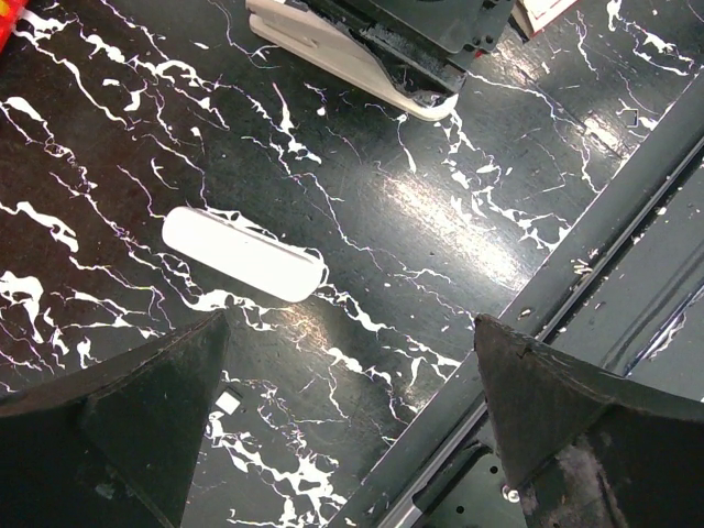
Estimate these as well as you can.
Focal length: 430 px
- How far off is the metal rail at pixel (572, 330) from whoever took this picture? Measure in cm. Leave out the unit.
= 32.3
- What depth does the camera see the stapler at pixel (330, 50) at? Measure in cm. Leave out the unit.
= 26.8
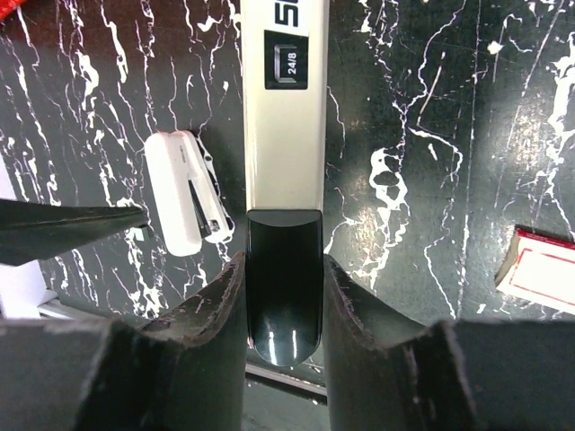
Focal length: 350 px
- How far off is the stapler at pixel (283, 118) from whoever took this picture? Measure in cm. Leave out the unit.
= 12.8
- What depth does the camera see point (133, 41) at? Measure in cm. Leave out the unit.
= 31.5
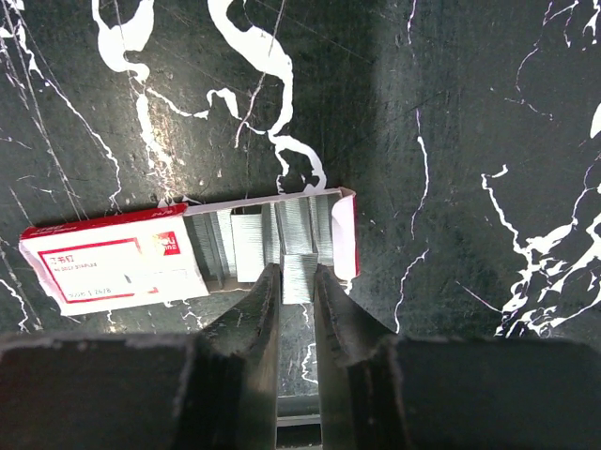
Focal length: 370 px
- How far off is point (49, 124) from whoever took this picture? Measure in cm. Leave out the unit.
= 13.4
- What depth does the camera see the open box at pixel (112, 262) at? Measure in cm. Leave out the unit.
= 14.9
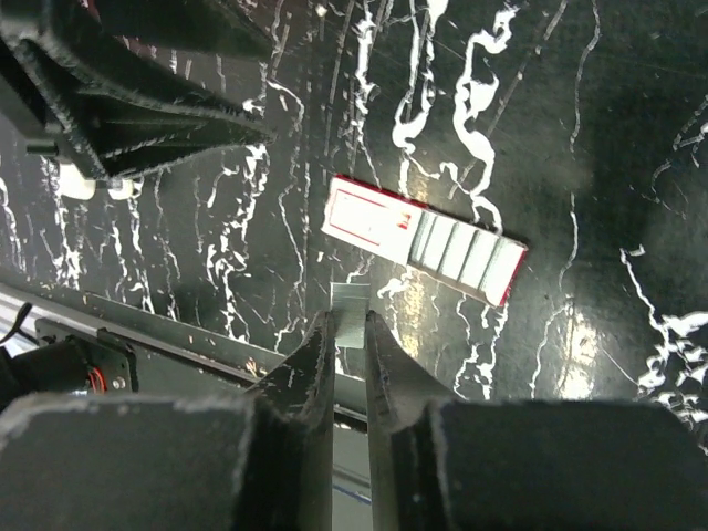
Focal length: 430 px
- How far off is the small pale metal strip at pixel (352, 298) from whoever took this picture? Measure in cm. Leave out the unit.
= 14.8
- What depth does the camera see point (126, 232) at? Measure in cm. Leave out the unit.
= 43.9
